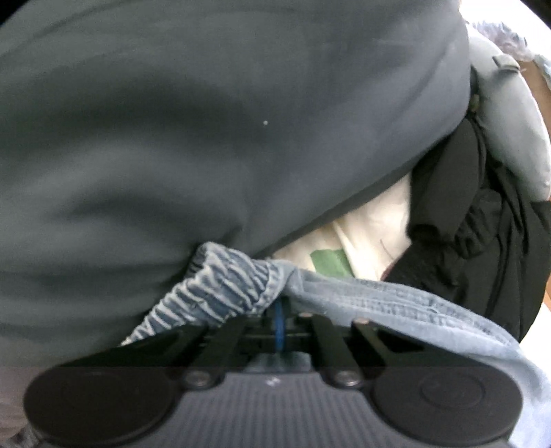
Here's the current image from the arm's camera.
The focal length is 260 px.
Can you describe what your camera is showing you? I see a heap of fabrics up close, with a large dark grey piece filling the upper left and light blue denim below it. Black fabric and some pale material are to the right, and a bit of cream fabric with a green patch shows in the middle. My dark gripper is in view along the bottom.
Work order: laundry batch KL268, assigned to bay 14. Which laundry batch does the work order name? The work order names laundry batch KL268.
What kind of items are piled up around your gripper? Clothes and other fabrics
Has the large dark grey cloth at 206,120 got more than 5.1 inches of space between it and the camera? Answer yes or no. no
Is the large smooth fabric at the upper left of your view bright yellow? No, it's dark grey.
